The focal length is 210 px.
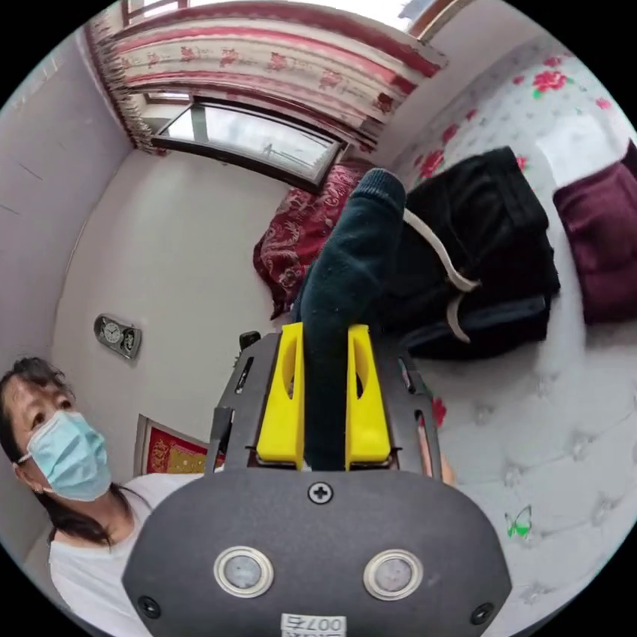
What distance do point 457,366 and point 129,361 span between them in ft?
6.872

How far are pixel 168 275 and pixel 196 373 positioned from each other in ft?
2.667

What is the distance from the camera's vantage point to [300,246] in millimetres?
1296

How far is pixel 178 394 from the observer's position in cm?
142.3

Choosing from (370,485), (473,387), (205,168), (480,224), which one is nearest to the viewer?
(370,485)

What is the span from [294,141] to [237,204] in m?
0.692

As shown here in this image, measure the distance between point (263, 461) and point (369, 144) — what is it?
166.7 cm

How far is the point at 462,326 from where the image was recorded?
1.011ft

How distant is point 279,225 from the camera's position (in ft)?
4.485

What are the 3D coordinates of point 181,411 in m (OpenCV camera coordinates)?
(-1.128, 0.760, 1.423)

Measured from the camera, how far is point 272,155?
4.030 ft

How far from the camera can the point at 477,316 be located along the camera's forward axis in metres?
0.287

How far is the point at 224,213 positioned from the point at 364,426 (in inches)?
74.85

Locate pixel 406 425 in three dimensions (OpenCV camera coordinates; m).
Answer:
(0.030, 0.036, 0.063)

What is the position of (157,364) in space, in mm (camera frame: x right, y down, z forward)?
(-1292, 354, 1380)

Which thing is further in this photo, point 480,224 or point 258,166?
point 258,166

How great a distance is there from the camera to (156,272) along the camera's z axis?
4.552ft

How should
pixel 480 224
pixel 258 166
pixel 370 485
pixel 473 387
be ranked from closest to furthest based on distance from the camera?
1. pixel 370 485
2. pixel 480 224
3. pixel 473 387
4. pixel 258 166

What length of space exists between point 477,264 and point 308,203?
1.340 m

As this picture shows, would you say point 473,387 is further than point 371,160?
No

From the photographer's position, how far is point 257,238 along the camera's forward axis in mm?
1616

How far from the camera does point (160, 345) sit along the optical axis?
4.569ft
